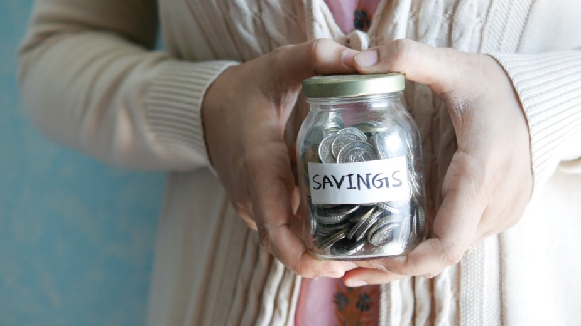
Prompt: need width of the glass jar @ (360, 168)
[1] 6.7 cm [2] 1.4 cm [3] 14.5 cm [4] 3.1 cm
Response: 1

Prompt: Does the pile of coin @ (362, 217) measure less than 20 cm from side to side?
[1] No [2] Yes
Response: 2

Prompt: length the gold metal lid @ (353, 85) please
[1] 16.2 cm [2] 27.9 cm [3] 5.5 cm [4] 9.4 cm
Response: 3

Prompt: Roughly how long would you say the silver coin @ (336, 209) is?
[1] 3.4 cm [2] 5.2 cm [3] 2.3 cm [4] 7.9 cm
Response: 3

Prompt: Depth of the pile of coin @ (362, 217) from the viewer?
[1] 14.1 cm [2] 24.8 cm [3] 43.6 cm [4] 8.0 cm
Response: 3

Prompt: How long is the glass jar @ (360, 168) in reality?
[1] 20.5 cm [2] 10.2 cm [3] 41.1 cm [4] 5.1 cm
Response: 2

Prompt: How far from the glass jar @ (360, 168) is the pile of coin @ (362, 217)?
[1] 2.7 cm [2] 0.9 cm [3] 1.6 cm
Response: 1

